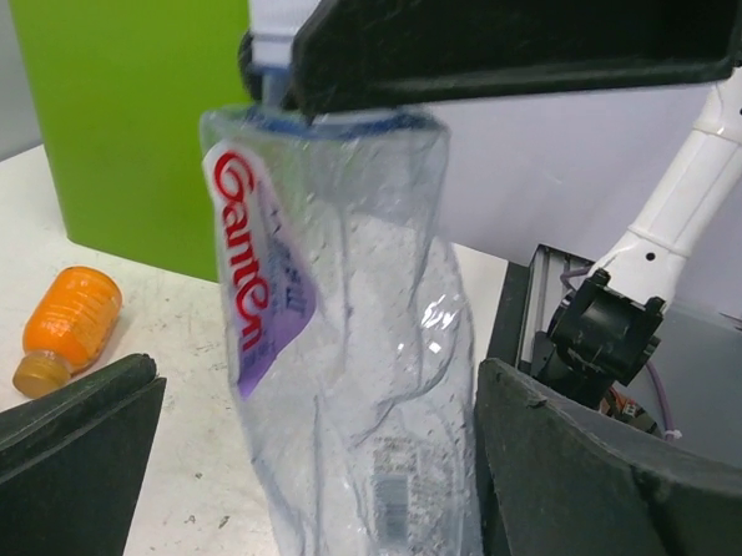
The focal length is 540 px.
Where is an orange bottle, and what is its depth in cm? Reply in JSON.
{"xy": [74, 318], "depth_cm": 46.1}
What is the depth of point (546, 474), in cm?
10.0
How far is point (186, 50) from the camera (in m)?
0.447
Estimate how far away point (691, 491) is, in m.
0.061
